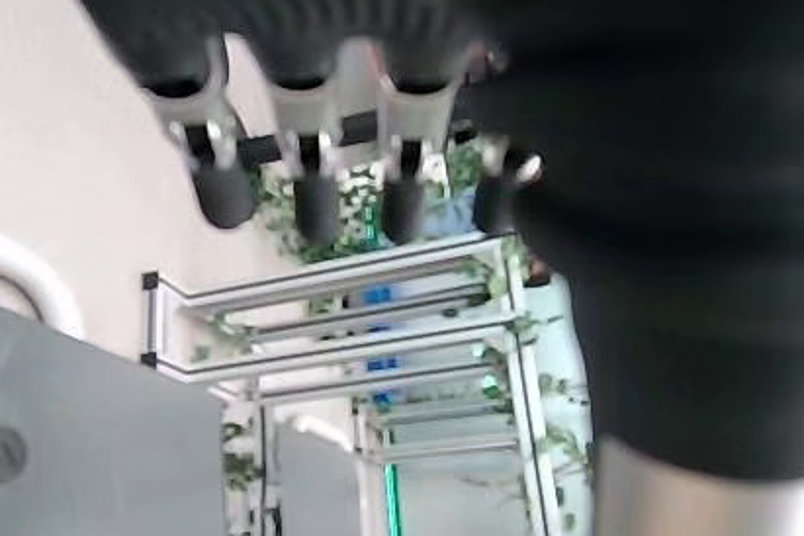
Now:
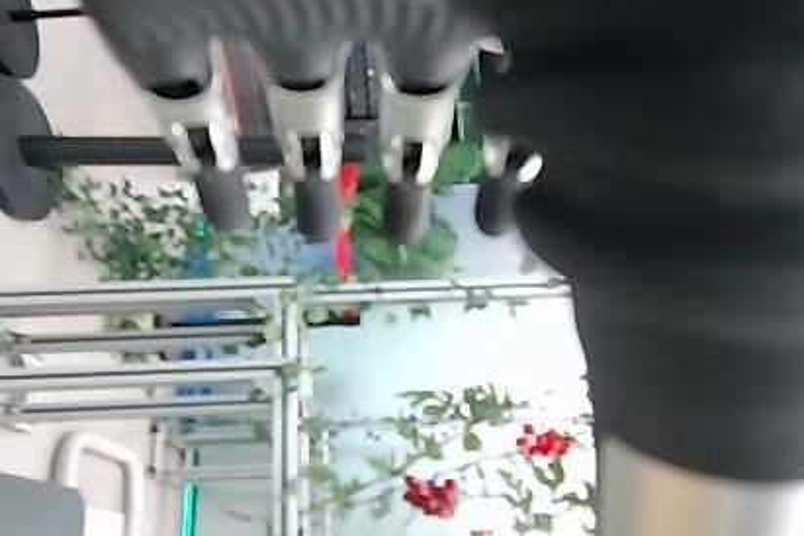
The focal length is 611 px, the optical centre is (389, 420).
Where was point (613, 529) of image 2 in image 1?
on the gripper
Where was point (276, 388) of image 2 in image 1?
[509, 343]
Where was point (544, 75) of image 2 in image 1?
on the gripper
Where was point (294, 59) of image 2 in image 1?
on the gripper
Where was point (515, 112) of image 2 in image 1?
on the gripper
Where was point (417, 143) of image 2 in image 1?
on the gripper
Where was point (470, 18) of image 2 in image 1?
on the gripper
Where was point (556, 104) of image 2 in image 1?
on the gripper
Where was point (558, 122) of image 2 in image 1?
on the gripper
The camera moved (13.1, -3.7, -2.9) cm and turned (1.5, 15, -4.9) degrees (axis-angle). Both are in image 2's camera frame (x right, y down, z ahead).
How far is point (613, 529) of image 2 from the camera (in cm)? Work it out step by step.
In image 1: it moves with the camera, so can't triangulate
Estimated depth ~ 8.6 cm
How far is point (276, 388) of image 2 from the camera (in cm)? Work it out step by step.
In image 1: (509, 343)
Lens distortion: small
Corrected for the turn = (509, 343) rotated by (-1.5, -15, 4.9) degrees = (353, 364)
Shift in x = 353 - 276 = 77 px
Pixels from centre = 353 - 389 = -36 px
Depth = (focal length * move right - pixels from centre * move ahead) / shift = (611 * 13.1 - (-36) * (-2.9)) / 77 = (8004.1 - 104.4) / 77 = 7899.7 / 77 = 102.6 cm
